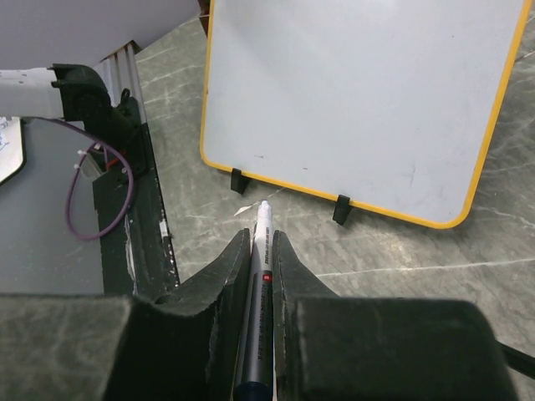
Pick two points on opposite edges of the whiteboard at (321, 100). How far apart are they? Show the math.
Physical span ≈ 34.5 cm
Edges: (205, 91), (497, 115)
Apparent span = √((497 - 205)² + (115 - 91)²) = 293 px
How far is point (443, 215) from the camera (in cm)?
31.4
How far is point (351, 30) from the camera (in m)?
0.34
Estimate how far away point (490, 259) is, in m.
0.32
